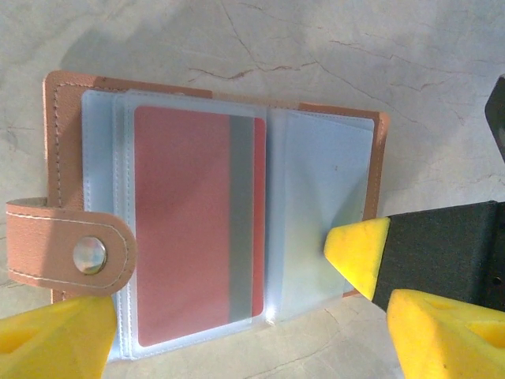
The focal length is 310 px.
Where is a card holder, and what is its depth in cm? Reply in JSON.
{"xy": [312, 155], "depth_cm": 13.8}
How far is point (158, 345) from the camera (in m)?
0.106
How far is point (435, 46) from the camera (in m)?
0.207
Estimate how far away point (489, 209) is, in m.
0.108
